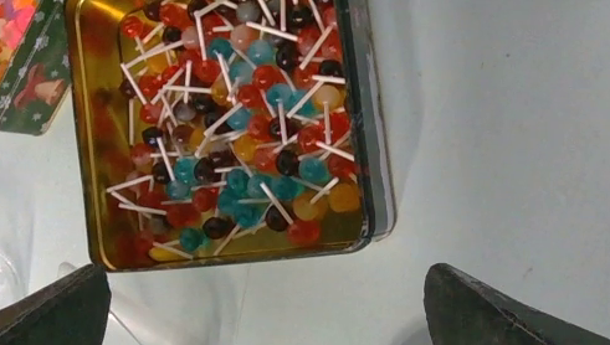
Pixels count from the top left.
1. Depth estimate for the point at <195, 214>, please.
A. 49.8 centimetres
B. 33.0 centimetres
B. 33.0 centimetres
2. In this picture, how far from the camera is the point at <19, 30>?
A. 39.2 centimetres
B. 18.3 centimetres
A. 39.2 centimetres
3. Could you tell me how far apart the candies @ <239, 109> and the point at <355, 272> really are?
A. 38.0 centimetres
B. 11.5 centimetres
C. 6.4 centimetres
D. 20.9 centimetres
B. 11.5 centimetres
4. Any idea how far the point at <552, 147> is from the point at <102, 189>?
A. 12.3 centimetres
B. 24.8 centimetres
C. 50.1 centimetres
B. 24.8 centimetres
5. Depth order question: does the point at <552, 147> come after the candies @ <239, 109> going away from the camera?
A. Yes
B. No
B. No
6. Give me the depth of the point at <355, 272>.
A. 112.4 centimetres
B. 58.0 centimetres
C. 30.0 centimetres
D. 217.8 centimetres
C. 30.0 centimetres
